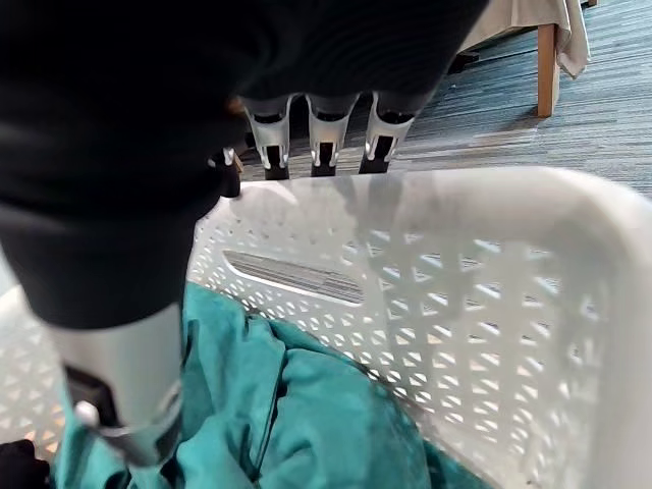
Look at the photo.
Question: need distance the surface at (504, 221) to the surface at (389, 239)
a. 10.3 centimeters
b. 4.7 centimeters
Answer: b

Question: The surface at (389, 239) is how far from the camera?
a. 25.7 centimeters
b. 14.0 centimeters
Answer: b

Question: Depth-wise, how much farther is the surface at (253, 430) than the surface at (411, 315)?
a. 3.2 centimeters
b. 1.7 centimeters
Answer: a

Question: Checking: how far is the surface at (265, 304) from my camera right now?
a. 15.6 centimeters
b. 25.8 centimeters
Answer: b

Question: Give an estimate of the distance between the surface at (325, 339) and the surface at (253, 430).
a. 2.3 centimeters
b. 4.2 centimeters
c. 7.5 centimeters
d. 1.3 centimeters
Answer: c

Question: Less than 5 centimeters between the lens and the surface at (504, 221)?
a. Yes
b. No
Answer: b

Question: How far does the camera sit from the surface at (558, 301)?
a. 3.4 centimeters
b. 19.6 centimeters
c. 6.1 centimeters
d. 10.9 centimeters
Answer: d

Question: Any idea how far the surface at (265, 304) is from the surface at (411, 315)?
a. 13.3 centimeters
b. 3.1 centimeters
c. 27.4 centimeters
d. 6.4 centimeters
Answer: a

